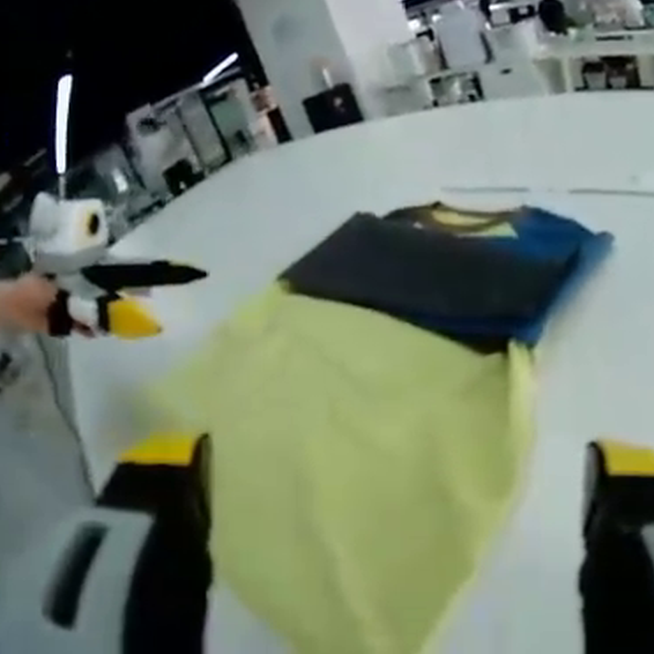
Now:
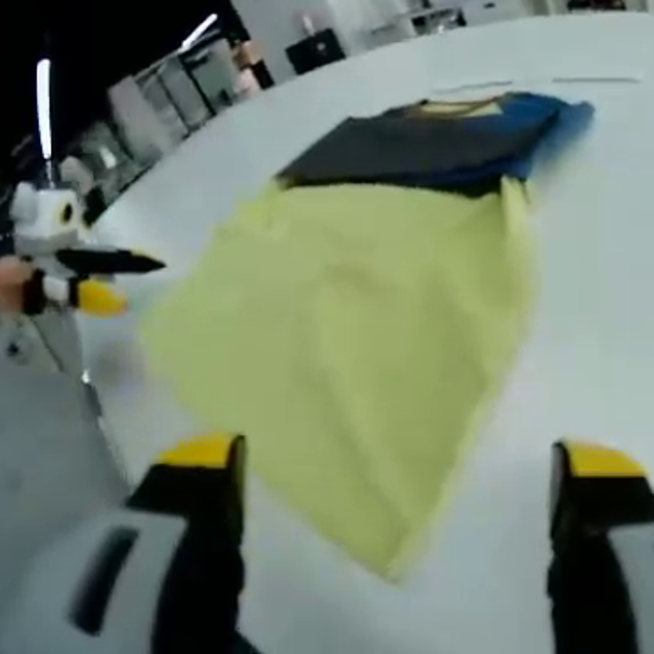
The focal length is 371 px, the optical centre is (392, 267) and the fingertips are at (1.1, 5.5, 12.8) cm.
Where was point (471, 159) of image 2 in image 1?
[480, 306]
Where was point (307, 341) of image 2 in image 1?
[301, 485]
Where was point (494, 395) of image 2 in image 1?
[476, 579]
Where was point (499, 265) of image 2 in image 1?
[497, 450]
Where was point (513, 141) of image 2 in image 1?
[526, 289]
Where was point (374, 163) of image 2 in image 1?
[380, 286]
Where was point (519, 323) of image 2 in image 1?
[508, 512]
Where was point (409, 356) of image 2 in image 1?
[400, 529]
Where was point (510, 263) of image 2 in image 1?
[508, 449]
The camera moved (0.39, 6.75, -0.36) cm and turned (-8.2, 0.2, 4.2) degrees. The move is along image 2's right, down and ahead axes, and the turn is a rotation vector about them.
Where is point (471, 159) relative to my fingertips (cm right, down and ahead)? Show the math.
In image 1: (480, 306)
Lens distortion: too large to triangulate
Depth by eye ≈ 26.8 cm
Right of the camera ≈ 6.0 cm
Down from the camera ≈ -8.2 cm
From the fingertips = (right, down, depth) - fingertips = (6.0, -8.2, 26.8) - (1.1, 5.5, 12.8) = (4.9, -13.7, 14.0) cm
Between the fingers? no
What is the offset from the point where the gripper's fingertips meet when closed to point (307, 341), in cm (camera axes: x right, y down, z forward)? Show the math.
In image 1: (301, 485)
Lens distortion: too large to triangulate
Depth by eye ≈ 21.4 cm
Right of the camera ≈ -5.1 cm
Down from the camera ≈ 4.4 cm
From the fingertips = (right, down, depth) - fingertips = (-5.1, 4.4, 21.4) - (1.1, 5.5, 12.8) = (-6.2, -1.1, 8.6) cm
Between the fingers? no
